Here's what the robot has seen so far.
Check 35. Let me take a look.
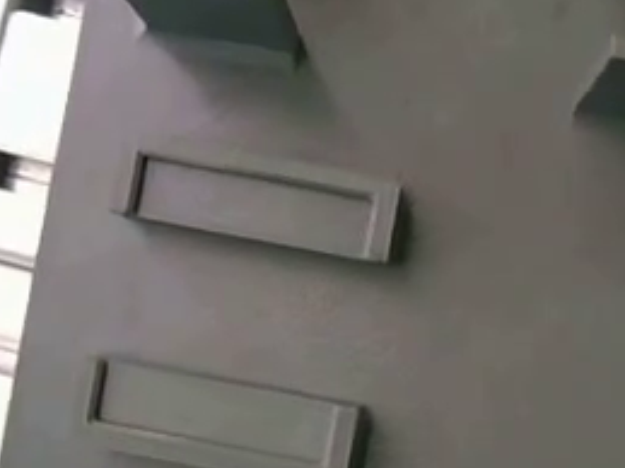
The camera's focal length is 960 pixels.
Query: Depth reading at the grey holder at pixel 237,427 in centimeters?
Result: 19.6 centimetres
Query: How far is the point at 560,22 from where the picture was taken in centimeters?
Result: 20.7 centimetres
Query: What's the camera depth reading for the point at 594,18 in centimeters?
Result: 20.6 centimetres
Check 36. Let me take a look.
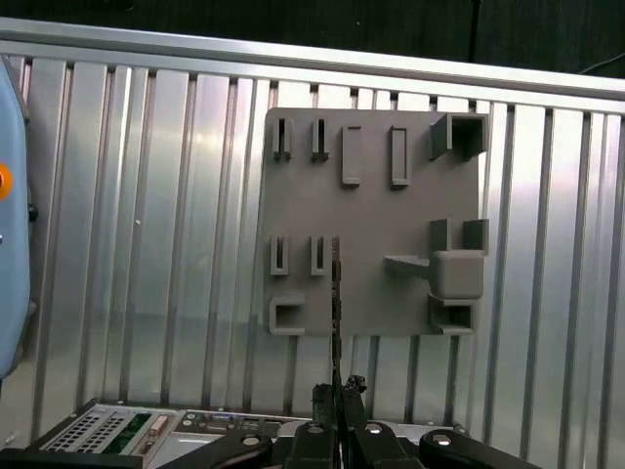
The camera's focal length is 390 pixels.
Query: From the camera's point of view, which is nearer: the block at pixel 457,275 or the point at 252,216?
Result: the block at pixel 457,275
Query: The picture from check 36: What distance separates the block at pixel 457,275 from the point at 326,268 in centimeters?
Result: 13.6 centimetres
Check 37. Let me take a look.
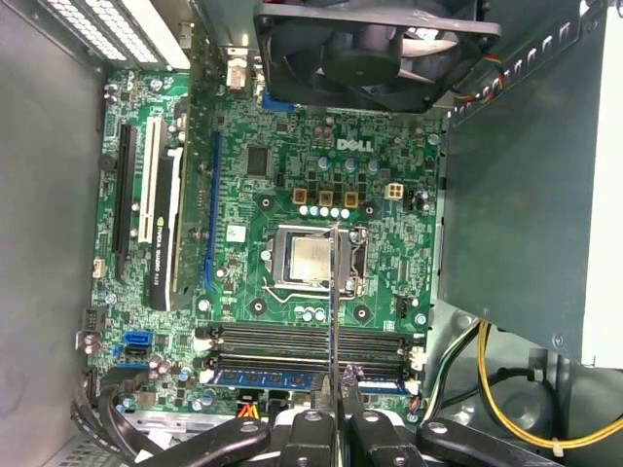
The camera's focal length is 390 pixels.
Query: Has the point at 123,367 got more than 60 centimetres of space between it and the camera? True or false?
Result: false
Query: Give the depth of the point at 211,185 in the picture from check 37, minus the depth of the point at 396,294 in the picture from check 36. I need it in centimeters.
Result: -10.9 centimetres
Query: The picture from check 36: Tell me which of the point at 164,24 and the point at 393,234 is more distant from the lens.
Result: the point at 164,24
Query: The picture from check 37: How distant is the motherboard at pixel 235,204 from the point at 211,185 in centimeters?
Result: 2.4 centimetres
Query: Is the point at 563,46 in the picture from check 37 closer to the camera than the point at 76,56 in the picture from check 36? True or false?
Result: true
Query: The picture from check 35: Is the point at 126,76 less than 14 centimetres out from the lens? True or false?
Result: false
